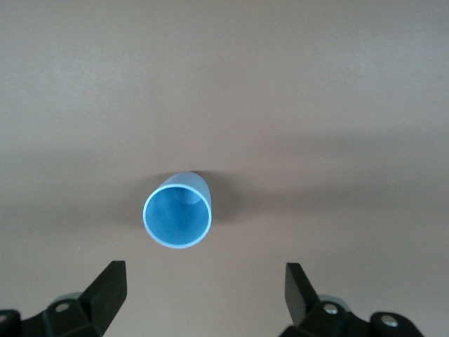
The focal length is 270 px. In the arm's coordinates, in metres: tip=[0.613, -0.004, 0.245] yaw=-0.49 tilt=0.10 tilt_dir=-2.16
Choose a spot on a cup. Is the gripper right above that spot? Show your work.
Cup: pixel (177, 211)
Going straight down, the gripper lands at: (218, 174)
Offset right in the picture ≈ -0.061 m
Offset up in the picture ≈ -0.049 m
Picture right, in the arm's axes = (cos(yaw), sin(yaw)) = (cos(-0.49), sin(-0.49)) = (0.882, -0.471)
Picture up, in the arm's axes = (-sin(yaw), cos(yaw)) = (0.471, 0.882)
Move = offset right × picture right + offset up × picture up = -0.061 × (0.882, -0.471) + (-0.049) × (0.471, 0.882) = (-0.077, -0.014) m
New position = tip + move = (0.613, -0.004) + (-0.077, -0.014) = (0.536, -0.018) m
Length of the move = √((-0.077)² + (-0.014)²) = 0.078 m
Lined up (within 0.02 m)? 0.078 ≥ 0.02, so no
